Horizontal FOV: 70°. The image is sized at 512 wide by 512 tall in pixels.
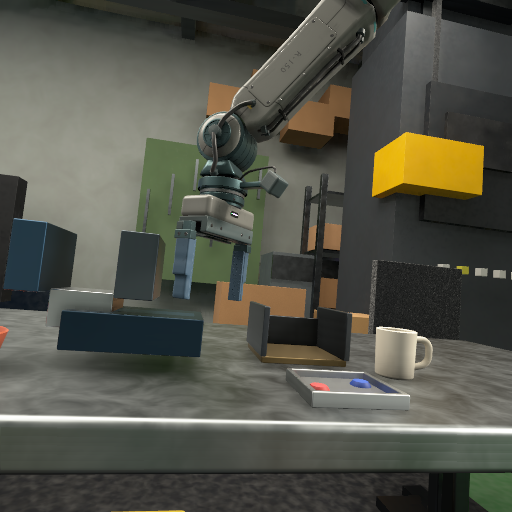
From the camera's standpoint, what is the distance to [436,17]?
2527 millimetres

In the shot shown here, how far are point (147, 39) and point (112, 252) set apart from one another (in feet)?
8.799

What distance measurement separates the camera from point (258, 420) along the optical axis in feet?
1.144

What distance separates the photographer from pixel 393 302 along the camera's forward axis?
172.9 cm

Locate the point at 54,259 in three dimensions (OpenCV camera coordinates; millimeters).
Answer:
(-278, 5, 499)

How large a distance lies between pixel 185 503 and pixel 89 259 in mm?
3330

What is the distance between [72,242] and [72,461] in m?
0.349

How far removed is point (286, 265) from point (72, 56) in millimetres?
3635

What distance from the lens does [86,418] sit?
31.8 cm

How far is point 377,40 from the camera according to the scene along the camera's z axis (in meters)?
3.007

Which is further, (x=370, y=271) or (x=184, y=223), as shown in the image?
(x=370, y=271)

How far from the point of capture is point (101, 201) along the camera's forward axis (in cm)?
427.9

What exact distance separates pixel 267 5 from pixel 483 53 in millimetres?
2549

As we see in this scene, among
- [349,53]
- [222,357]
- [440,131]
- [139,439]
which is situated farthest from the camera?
[440,131]

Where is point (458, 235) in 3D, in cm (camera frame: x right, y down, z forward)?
(137.5, -13.9, 245.7)

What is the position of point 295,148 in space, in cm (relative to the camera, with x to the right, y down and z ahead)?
(52.0, -141.6, 476.8)

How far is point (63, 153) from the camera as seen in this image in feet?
13.891

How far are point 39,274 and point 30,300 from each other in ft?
12.081

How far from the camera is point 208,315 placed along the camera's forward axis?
442.6cm

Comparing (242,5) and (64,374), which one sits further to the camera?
(242,5)

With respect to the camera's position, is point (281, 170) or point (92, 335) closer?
point (92, 335)

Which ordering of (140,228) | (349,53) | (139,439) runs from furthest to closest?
(140,228)
(349,53)
(139,439)

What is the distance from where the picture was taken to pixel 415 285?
175.6 centimetres
